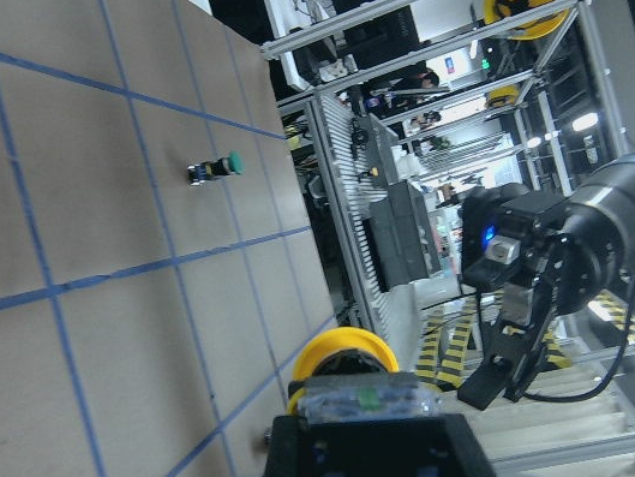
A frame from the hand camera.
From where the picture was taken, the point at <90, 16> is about seventy-three centimetres away.
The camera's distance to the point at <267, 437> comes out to ninety centimetres.
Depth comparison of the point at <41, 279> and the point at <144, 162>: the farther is the point at <144, 162>.
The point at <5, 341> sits forty-eight centimetres from the camera.
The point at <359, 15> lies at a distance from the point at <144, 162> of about seventy-two centimetres.
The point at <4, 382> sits forty-six centimetres from the camera.
